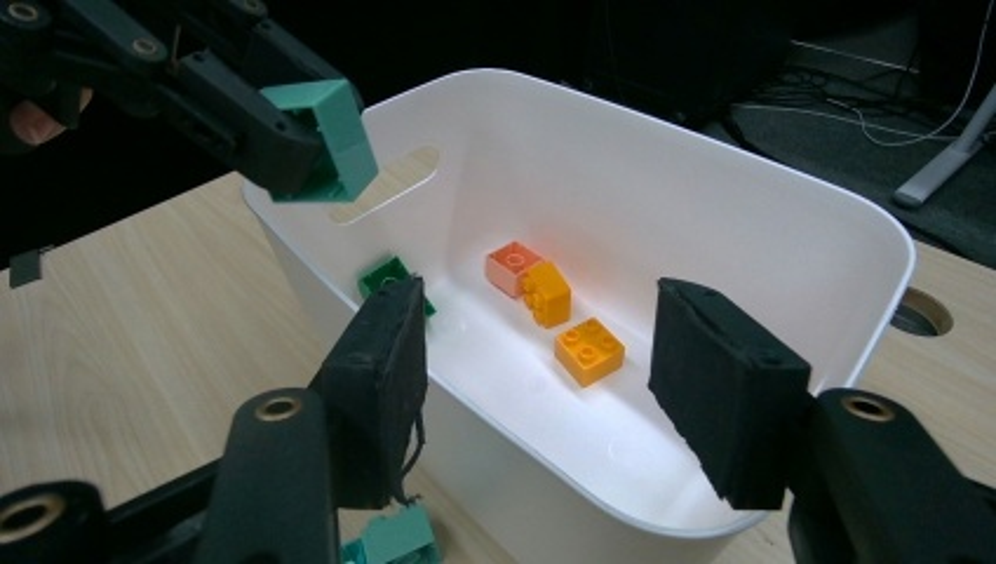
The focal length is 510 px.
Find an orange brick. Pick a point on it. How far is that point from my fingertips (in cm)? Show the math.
Where the fingertips would meet: pixel (537, 310), depth: about 11.2 cm
Orange brick: pixel (590, 351), depth: about 31.3 cm
Forward = object depth - fingertip depth = 31.3 - 11.2 = 20.1 cm
Right of the fingertips: about 4.8 cm
Down from the fingertips: about 3.7 cm
Straight-line distance = sqrt(forward^2 + right^2 + down^2) = sqrt(20.1^2 + 4.8^2 + 3.7^2) = 21.0 cm
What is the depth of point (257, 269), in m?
0.416
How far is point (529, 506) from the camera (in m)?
0.169
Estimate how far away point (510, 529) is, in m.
0.215
